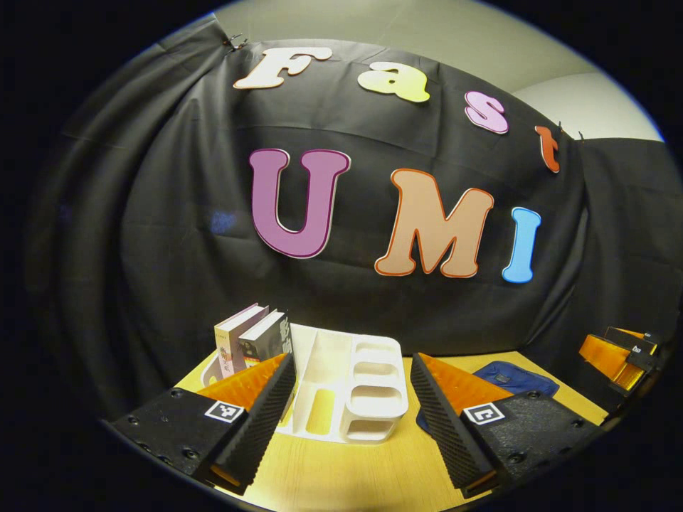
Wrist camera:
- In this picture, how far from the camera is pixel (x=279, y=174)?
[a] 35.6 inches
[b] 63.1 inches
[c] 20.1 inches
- c
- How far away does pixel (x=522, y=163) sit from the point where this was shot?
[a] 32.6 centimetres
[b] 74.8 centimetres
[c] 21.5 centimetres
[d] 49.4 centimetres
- d
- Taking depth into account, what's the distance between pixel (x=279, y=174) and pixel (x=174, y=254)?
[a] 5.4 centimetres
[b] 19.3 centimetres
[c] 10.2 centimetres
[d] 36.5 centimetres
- d
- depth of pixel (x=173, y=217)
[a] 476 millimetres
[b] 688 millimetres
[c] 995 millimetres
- a
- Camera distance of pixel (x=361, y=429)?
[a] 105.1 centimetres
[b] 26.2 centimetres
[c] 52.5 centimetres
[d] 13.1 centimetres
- b
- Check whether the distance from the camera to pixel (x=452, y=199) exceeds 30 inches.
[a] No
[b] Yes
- a
